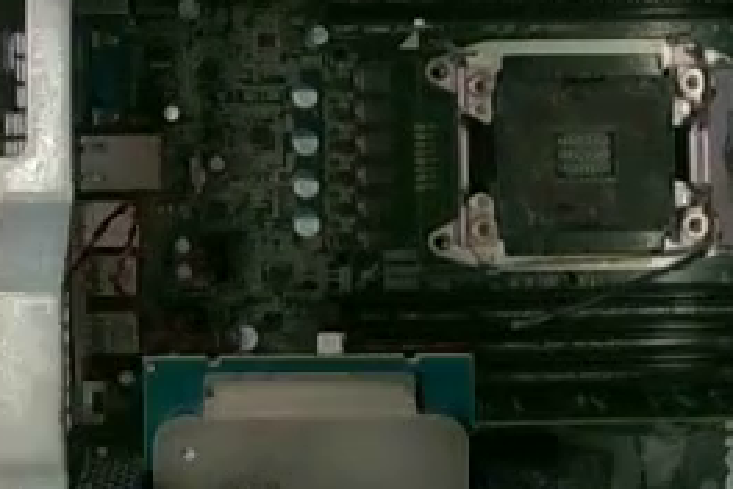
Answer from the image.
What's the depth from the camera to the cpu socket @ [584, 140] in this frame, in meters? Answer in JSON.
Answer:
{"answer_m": 0.362}
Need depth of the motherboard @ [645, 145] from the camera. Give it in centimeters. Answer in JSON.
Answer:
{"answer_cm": 36.2}
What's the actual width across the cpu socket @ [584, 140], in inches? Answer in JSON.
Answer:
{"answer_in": 3.2}
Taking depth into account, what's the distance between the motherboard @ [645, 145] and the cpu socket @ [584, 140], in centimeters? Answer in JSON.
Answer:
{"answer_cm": 2.0}
